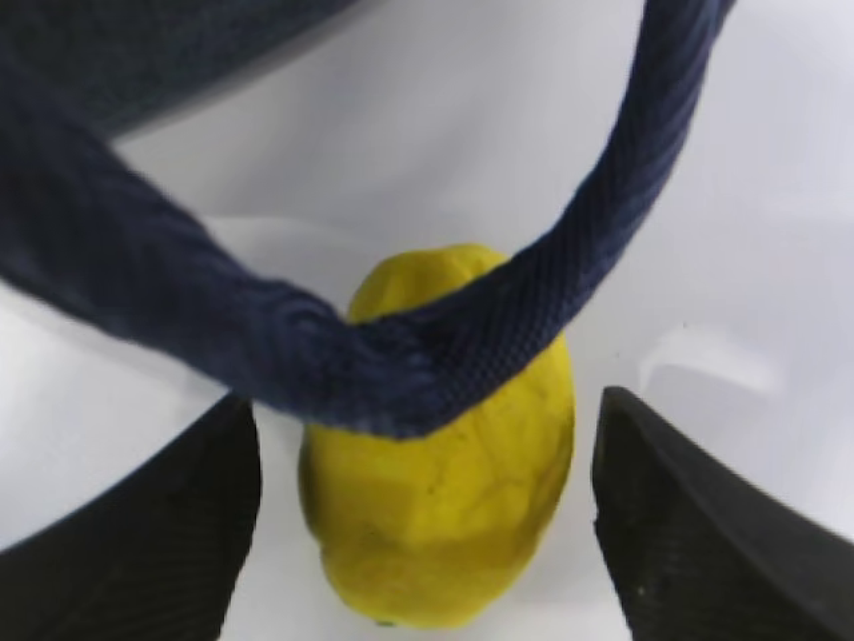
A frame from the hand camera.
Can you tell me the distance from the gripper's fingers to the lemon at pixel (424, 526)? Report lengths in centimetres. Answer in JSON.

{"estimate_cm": 2.6}

